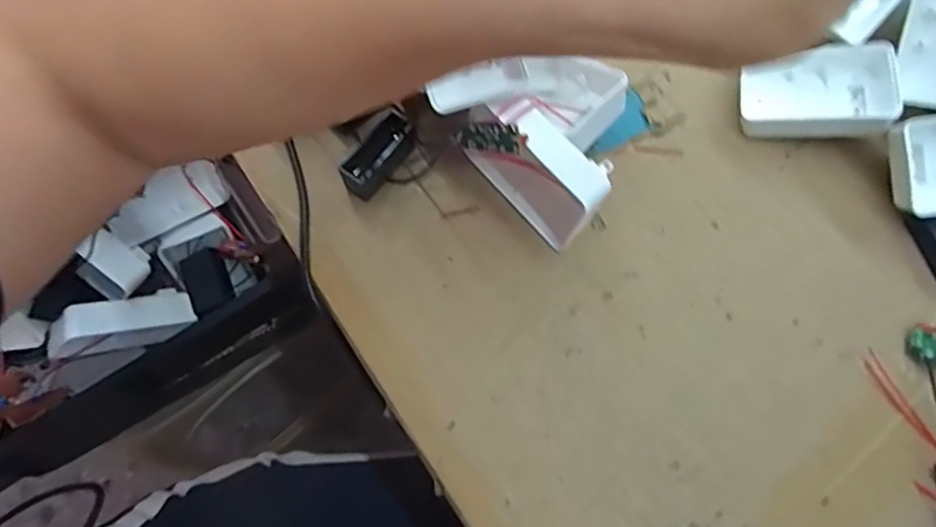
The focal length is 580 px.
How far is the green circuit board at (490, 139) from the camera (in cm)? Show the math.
Opposite edges: (457, 133), (524, 140)
Real span ≈ 3.6 cm
Span in pixels = √((524 − 457)² + (140 − 133)²) = 67 px
Depth = focal length × real span ÷ span in pixels = 580 × 3.6 ÷ 67 = 31.2 cm
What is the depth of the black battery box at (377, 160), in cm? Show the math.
Opposite edges: (409, 119), (348, 189)
Real span ≈ 5.5 cm
Span in pixels = √((409 − 348)² + (189 − 119)²) = 93 px
Depth = focal length × real span ÷ span in pixels = 580 × 5.5 ÷ 93 = 34.3 cm
